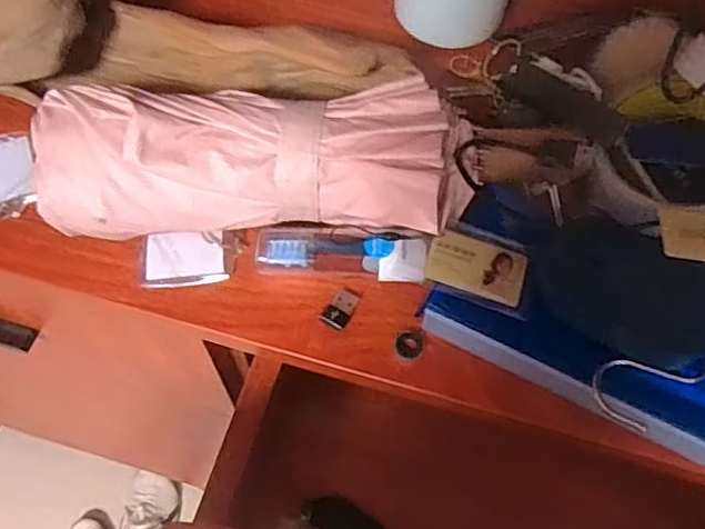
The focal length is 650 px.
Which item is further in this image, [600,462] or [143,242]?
[600,462]

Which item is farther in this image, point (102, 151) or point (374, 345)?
point (374, 345)

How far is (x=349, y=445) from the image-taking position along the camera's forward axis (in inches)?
19.73

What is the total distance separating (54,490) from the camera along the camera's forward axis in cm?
120.4

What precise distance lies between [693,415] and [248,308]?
0.756 ft

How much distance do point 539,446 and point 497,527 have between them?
0.069 metres

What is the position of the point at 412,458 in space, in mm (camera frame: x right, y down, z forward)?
(47, 152, 508)

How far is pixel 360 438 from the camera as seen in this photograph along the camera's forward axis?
0.504 metres

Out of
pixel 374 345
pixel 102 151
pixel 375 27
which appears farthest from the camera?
pixel 375 27

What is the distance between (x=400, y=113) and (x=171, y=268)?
15.0 centimetres

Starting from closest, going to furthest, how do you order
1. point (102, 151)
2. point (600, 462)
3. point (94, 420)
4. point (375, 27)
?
point (102, 151), point (375, 27), point (600, 462), point (94, 420)

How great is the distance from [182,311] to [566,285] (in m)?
0.206

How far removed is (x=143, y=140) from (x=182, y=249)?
0.252ft

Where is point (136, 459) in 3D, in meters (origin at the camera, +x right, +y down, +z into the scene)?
(-0.468, 0.421, 1.395)

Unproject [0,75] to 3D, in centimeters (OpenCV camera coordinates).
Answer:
(-18.9, -10.1, 34.6)

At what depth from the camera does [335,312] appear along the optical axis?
34.8 centimetres

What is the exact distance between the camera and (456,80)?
0.442 m

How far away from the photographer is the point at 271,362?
40.4 centimetres

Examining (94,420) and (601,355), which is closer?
(601,355)

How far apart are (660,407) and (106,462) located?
3.790ft

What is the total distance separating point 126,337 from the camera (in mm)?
1399

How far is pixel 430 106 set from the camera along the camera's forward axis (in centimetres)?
32.7

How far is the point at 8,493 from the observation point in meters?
1.183
